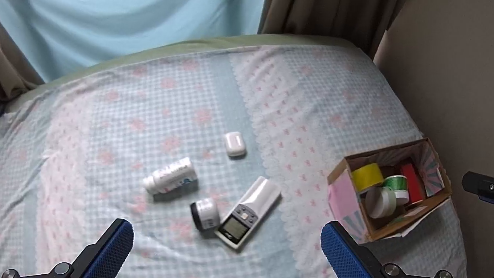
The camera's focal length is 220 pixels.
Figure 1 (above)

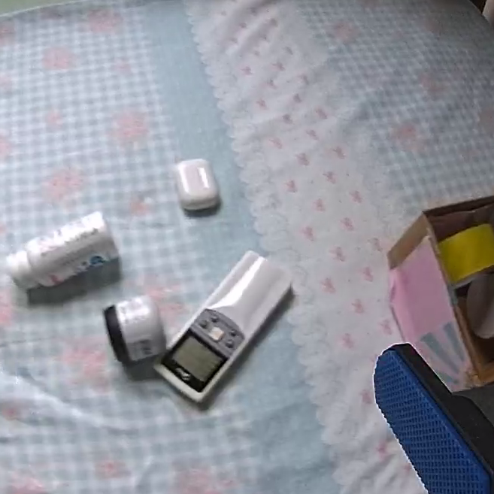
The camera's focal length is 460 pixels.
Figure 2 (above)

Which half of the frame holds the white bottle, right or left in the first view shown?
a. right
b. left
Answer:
b.
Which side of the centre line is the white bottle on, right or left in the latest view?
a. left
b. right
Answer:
a.
